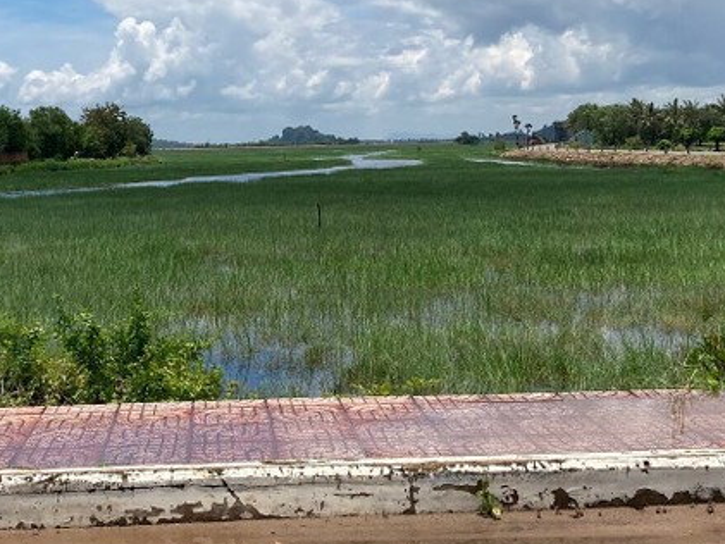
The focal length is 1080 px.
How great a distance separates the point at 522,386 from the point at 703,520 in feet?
13.4

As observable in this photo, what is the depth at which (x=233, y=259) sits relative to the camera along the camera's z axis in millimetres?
22359

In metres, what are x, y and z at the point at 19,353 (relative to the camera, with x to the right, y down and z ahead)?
(-2.70, 0.65, 8.36)

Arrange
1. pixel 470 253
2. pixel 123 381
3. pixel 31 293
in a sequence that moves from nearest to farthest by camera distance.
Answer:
pixel 123 381
pixel 31 293
pixel 470 253

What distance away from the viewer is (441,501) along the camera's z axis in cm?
556

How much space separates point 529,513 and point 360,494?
838 mm

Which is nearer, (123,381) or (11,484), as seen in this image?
(11,484)

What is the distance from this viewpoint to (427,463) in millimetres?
5608

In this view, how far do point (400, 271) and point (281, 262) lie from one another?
2.97 m

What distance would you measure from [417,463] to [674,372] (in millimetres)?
4724

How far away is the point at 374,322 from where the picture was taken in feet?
46.1

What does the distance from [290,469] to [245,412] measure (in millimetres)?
1542

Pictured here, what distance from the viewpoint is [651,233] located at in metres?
27.3

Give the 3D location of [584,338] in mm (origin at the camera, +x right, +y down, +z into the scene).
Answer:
(2454, 724, 12622)

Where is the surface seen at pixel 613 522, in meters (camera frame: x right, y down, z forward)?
(1.19, 1.19, 5.48)

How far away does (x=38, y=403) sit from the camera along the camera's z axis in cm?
773

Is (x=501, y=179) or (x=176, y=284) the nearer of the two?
(x=176, y=284)

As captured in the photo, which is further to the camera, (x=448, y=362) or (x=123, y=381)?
(x=448, y=362)

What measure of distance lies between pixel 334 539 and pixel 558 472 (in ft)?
3.97

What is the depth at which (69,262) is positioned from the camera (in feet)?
69.4

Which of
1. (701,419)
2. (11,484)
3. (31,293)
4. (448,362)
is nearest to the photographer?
(11,484)

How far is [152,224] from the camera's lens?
32611mm

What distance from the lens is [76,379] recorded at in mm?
7861
